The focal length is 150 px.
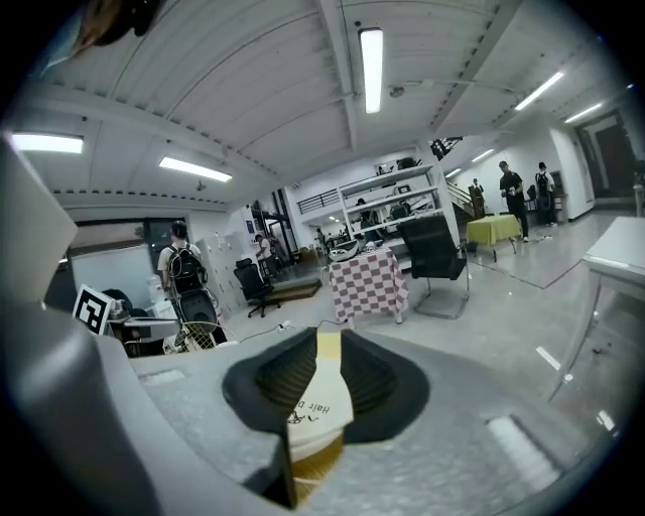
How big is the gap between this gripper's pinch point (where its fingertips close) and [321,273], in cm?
367.7

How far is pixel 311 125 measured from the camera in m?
2.039

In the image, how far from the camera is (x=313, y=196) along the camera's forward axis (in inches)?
199.47

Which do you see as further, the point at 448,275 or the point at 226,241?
the point at 226,241

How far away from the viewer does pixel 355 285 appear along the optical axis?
1452 millimetres

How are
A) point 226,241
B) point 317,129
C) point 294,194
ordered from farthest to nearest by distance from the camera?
point 294,194 > point 226,241 > point 317,129

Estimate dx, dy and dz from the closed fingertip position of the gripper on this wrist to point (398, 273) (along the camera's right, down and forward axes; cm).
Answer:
(64.6, 11.9, 117.1)

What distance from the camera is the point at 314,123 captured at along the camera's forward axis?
2.000 meters

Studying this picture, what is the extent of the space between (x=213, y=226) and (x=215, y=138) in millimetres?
2457

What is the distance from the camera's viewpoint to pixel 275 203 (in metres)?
5.058

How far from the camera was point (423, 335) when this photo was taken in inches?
44.14

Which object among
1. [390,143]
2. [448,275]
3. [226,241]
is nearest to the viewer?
[448,275]

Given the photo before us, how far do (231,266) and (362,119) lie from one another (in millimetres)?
4069

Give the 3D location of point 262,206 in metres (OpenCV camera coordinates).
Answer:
(-2.245, -1.689, 4.983)

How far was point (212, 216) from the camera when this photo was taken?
11.153ft

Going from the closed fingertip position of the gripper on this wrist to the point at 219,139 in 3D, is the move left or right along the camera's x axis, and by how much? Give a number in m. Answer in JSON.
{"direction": "left", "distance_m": 1.541}

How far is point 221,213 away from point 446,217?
17.739 feet

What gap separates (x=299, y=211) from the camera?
5198 mm

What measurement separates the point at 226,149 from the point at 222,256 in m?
2.256

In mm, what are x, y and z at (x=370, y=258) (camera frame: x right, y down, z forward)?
(400, 39, 1366)

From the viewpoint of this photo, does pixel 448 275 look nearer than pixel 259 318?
Yes

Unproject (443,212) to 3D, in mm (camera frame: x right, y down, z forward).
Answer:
(2297, -827, 2510)

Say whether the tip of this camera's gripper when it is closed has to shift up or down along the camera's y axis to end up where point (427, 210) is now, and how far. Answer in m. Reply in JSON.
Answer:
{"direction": "up", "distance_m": 0.837}

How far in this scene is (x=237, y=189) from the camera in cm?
330.4

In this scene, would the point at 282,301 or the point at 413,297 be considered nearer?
the point at 413,297

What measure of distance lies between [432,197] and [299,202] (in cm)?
403.9

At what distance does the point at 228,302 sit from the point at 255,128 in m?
3.329
